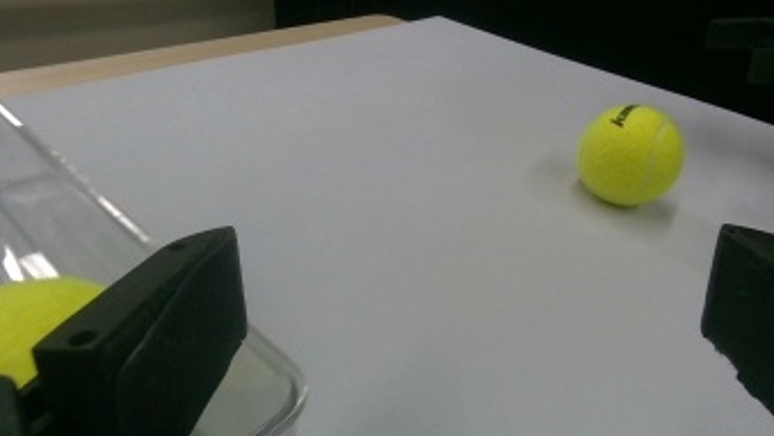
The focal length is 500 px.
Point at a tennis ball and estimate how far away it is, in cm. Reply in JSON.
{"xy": [633, 147], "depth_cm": 30.0}
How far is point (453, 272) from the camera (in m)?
0.258
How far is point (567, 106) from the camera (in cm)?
48.0
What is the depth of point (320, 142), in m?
0.349
